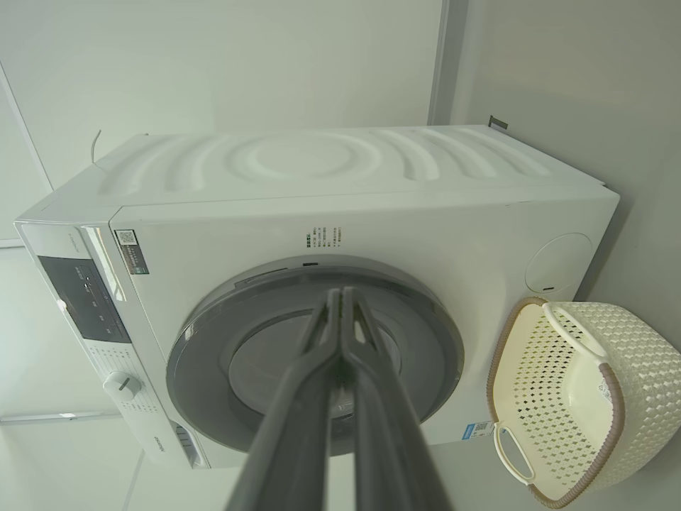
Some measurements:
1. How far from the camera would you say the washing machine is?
428 millimetres
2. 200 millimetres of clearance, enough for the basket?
no
